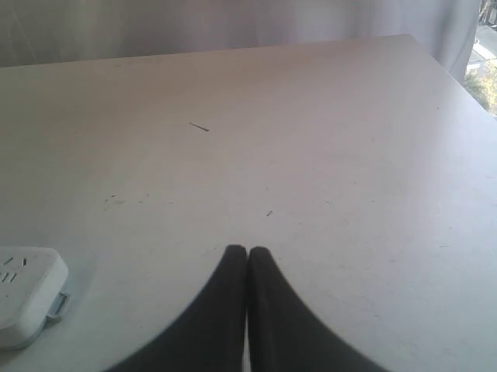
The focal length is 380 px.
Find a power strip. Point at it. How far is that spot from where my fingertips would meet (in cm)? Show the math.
Where the fingertips would meet: at (245, 270), depth ≈ 12.0 cm
Power strip: at (33, 273), depth ≈ 26.1 cm
Forward = object depth − fingertip depth = 26.1 − 12.0 = 14.1 cm
Right of the fingertips ≈ -14.4 cm
Down from the fingertips ≈ 3.9 cm
Distance = √(forward² + right² + down²) = √(14.1² + (-14.4)² + 3.9²) = 20.5 cm
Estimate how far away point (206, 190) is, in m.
0.368
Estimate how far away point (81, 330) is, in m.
0.266
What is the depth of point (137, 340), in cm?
25.5
